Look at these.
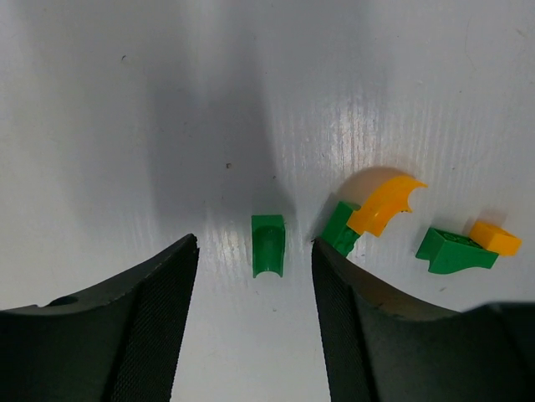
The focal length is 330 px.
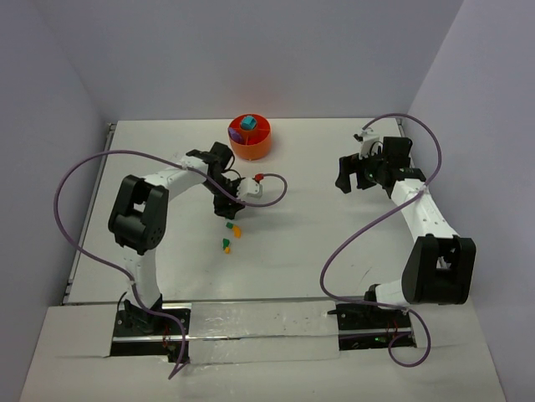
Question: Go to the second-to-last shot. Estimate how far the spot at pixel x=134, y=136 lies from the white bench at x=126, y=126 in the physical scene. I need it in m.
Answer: 0.006

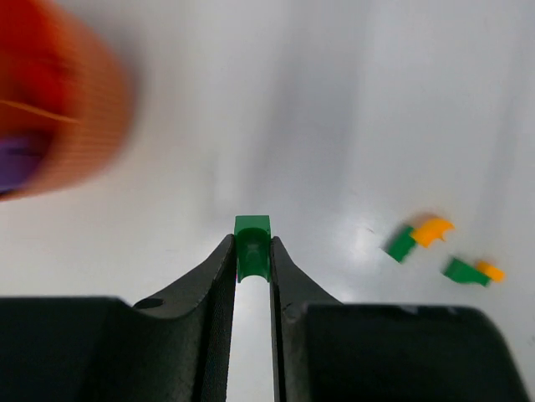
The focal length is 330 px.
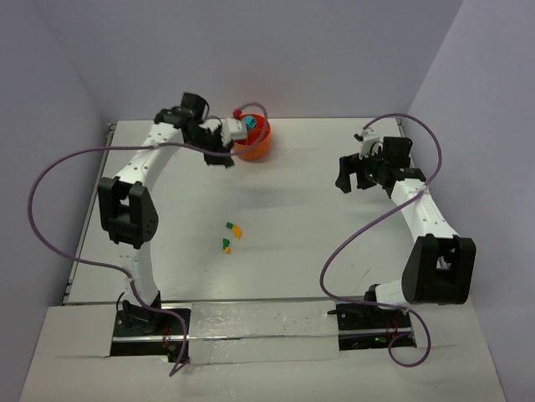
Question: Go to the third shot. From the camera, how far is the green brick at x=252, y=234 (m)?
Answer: 0.141

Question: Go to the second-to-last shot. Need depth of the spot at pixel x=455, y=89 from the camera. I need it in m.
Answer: 0.294

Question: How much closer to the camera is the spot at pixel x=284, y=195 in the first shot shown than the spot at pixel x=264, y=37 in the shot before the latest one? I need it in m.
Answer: 0.132

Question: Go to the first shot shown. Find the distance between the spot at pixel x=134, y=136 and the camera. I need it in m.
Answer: 0.150

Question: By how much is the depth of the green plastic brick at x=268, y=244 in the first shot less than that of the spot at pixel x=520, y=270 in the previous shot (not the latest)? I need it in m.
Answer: 0.144

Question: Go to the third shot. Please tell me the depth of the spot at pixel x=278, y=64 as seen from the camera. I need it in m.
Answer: 0.297

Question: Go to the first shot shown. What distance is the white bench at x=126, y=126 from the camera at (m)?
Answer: 0.148

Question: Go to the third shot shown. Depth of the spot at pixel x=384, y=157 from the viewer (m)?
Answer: 0.301

